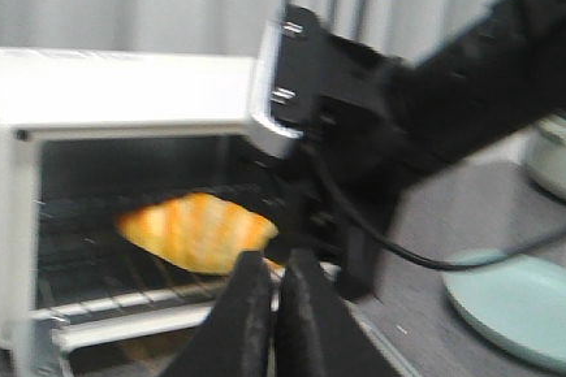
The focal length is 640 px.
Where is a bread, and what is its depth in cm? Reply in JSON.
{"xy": [198, 232], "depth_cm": 50.9}
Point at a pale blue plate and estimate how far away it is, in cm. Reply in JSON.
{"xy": [534, 308], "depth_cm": 69.2}
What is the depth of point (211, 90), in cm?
57.1
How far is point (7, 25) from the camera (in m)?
0.71
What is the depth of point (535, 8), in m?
0.27
